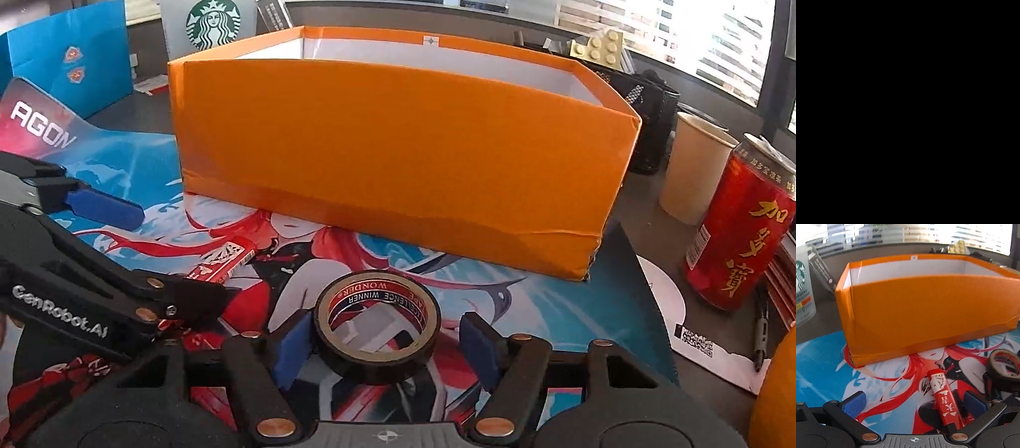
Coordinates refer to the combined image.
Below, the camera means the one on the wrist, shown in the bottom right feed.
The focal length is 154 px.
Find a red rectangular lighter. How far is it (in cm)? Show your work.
Pixel: (943, 402)
Edge pixels: (934, 404), (953, 396)
Size in pixels = sqrt((953 - 934)**2 + (404 - 396)**2) = 21 px
Physical size ~ 2.1 cm
Distance from the camera = focal length * physical size / size in pixels = 154 * 2.1 / 21 = 15.4 cm
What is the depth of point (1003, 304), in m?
0.196
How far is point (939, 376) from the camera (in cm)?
16.8
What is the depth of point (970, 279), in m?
0.154
